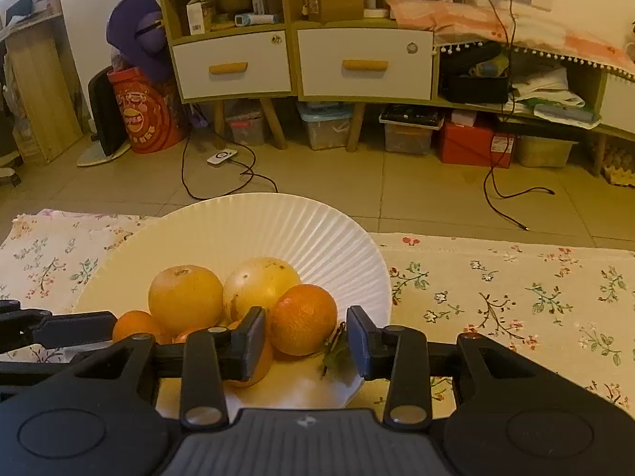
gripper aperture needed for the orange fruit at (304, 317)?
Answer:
It's about 30 mm across.
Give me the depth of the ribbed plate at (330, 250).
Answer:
The depth is 229 mm.
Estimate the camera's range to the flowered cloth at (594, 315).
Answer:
Approximately 192 mm.
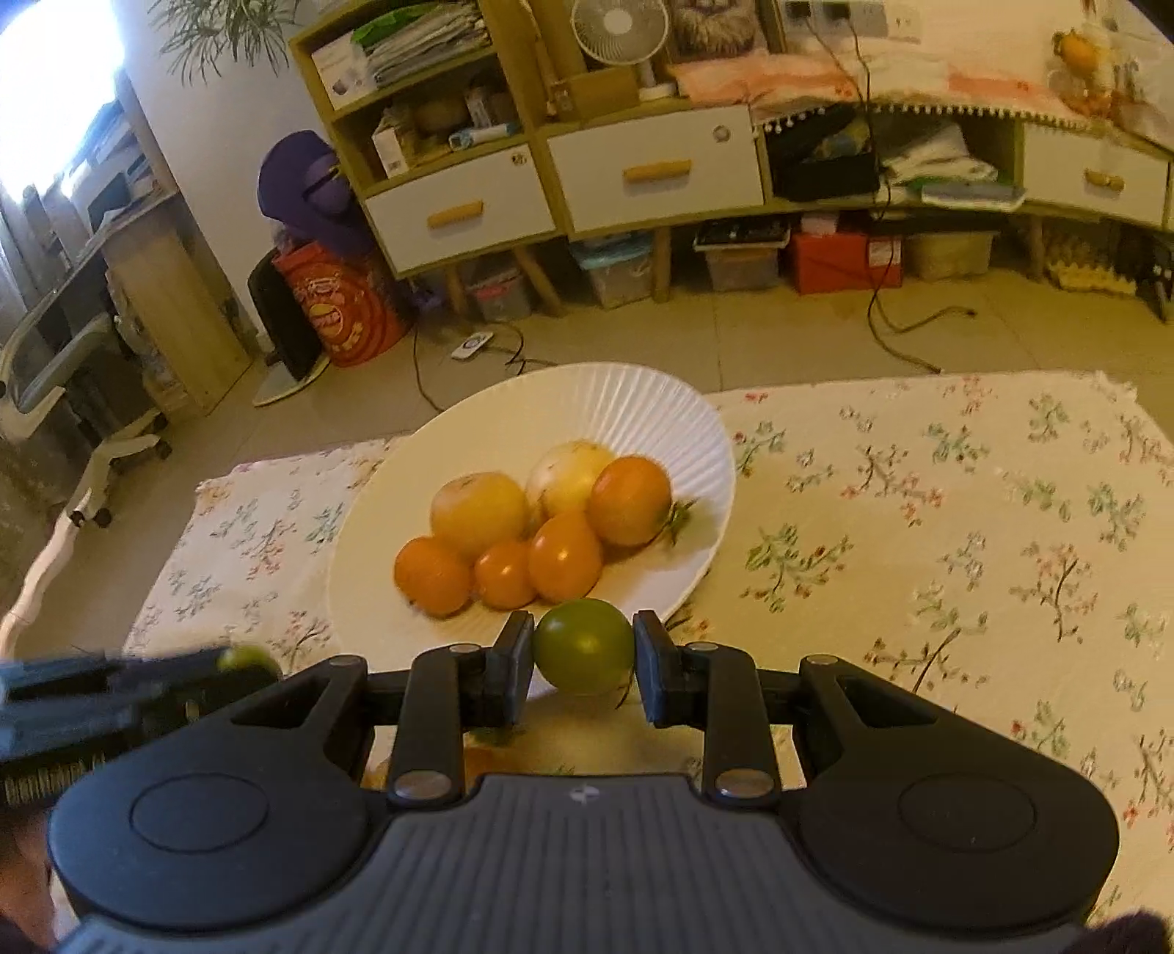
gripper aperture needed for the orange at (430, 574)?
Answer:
It's about 39 mm across.
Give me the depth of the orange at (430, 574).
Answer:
The depth is 233 mm.
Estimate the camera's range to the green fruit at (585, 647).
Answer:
Approximately 128 mm.
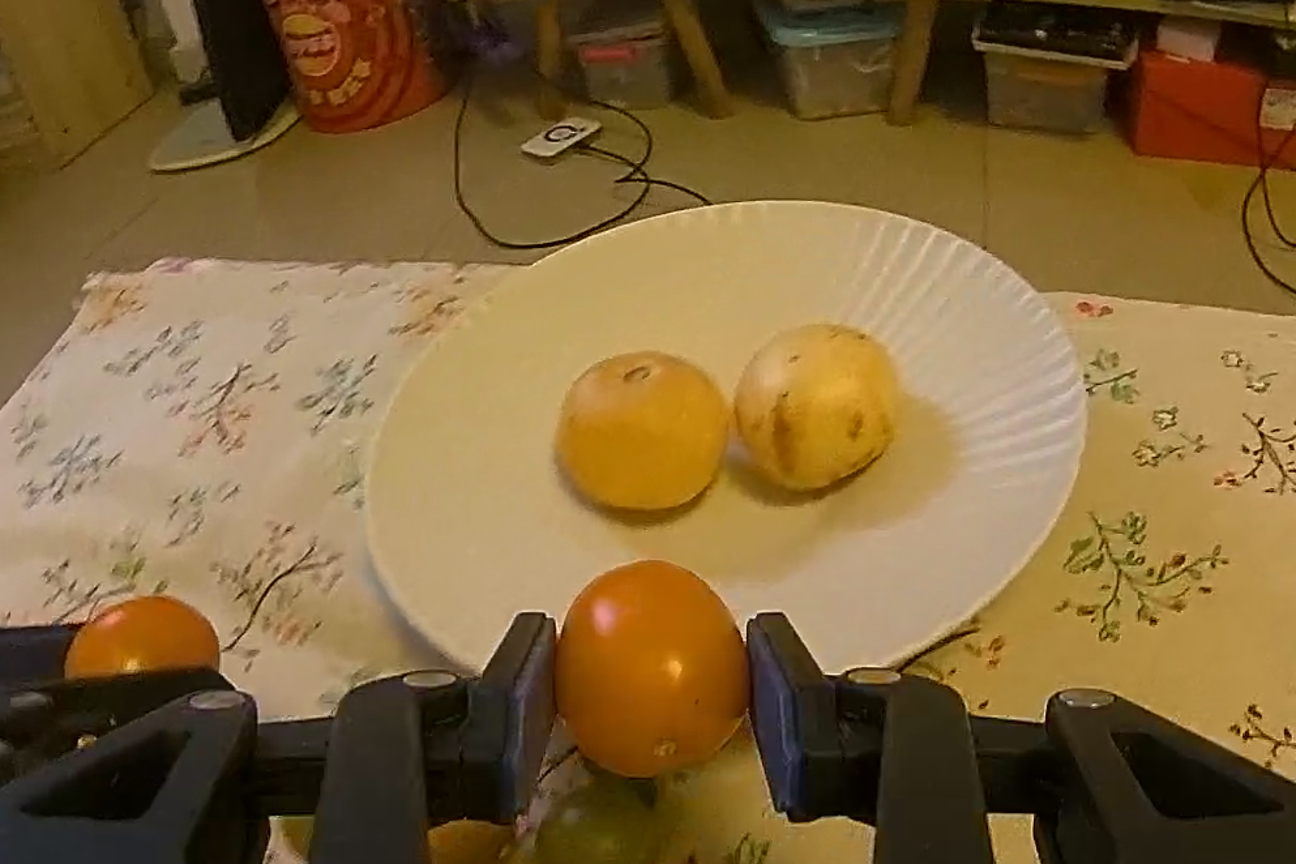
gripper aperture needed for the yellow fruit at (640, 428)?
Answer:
It's about 50 mm across.
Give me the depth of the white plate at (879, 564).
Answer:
The depth is 244 mm.
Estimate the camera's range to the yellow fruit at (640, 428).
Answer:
Approximately 277 mm.
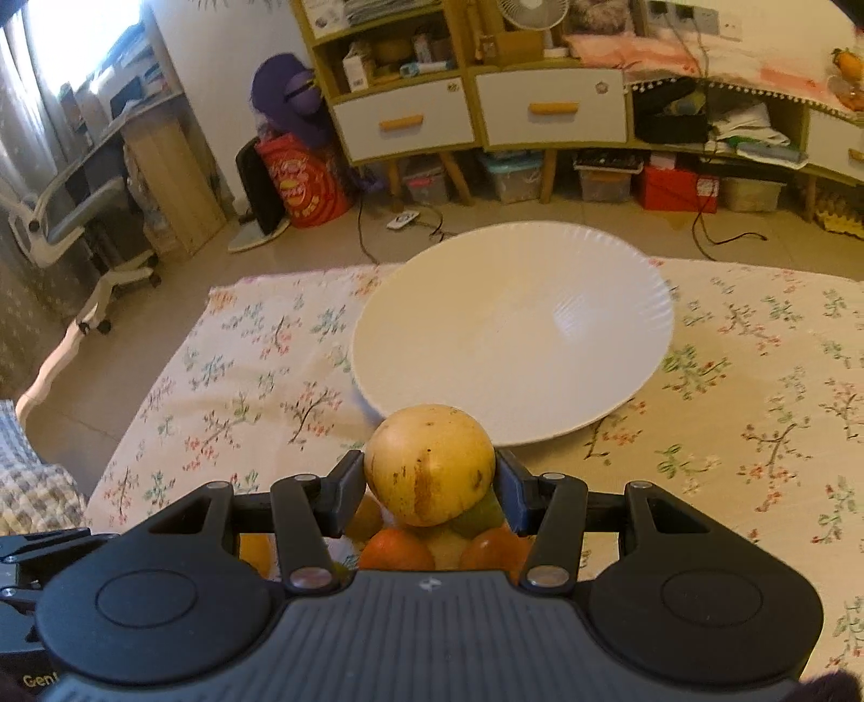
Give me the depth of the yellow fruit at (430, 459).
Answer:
The depth is 117 mm.
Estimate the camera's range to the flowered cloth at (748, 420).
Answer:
Approximately 189 mm.
